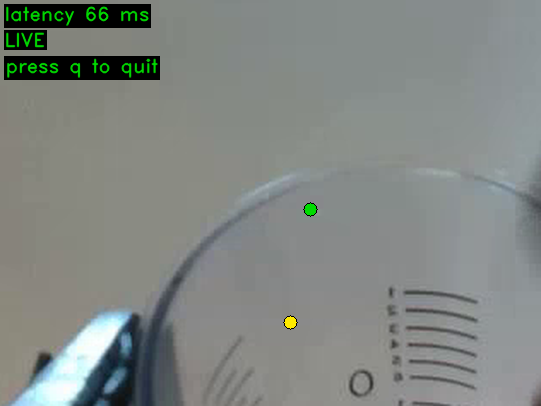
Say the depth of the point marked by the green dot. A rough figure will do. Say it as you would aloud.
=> thirteen centimetres
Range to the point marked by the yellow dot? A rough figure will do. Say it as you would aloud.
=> fourteen centimetres
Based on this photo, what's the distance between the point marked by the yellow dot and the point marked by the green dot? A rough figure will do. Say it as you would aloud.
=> two centimetres
